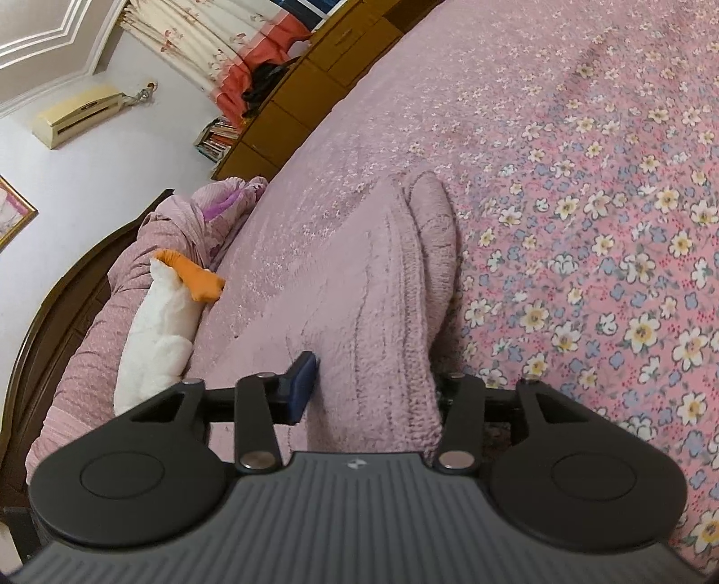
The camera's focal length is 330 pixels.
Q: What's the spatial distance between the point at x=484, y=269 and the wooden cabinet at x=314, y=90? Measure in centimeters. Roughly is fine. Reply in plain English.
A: Estimated: 226 cm.
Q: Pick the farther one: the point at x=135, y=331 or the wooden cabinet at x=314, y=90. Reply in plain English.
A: The wooden cabinet at x=314, y=90 lies farther out.
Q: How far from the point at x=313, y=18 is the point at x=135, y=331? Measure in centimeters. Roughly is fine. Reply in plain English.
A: Estimated: 256 cm.
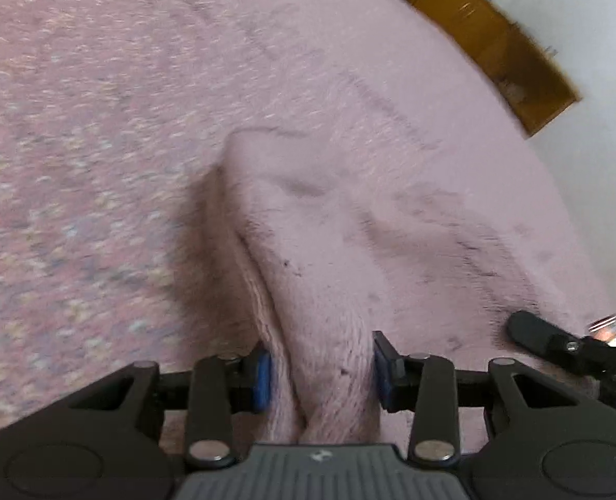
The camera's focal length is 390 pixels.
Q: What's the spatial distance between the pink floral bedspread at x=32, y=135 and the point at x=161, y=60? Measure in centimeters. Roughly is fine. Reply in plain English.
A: Estimated: 14 cm.
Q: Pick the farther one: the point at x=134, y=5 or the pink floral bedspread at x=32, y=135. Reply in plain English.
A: The point at x=134, y=5 lies farther out.
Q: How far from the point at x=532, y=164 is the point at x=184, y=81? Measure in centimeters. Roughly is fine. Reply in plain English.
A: Estimated: 89 cm.
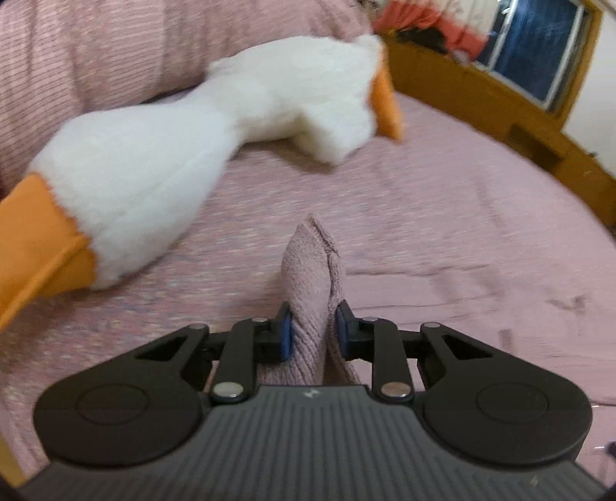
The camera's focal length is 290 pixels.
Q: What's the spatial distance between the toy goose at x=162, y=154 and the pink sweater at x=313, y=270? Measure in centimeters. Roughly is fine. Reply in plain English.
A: Estimated: 14 cm.
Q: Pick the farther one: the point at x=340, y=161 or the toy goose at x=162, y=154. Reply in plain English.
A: The point at x=340, y=161 lies farther out.
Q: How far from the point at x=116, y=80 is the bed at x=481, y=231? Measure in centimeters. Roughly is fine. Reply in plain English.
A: Estimated: 60 cm.
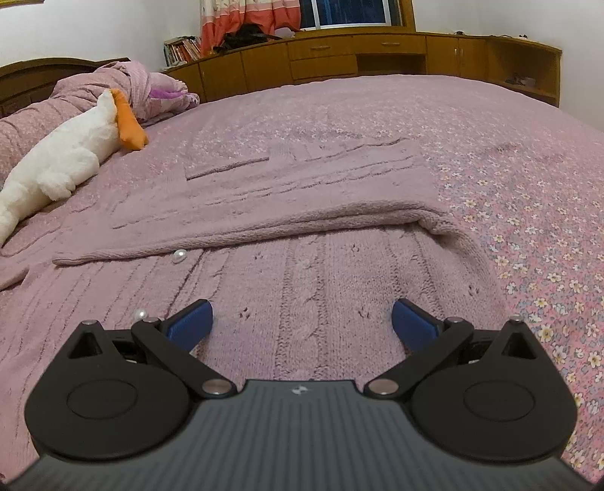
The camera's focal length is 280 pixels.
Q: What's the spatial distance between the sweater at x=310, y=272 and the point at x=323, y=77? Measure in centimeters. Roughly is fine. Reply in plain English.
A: Estimated: 232 cm.
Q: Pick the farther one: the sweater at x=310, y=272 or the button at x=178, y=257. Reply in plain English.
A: The button lies farther out.
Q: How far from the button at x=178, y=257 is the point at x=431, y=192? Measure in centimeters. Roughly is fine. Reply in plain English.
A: Estimated: 21 cm.
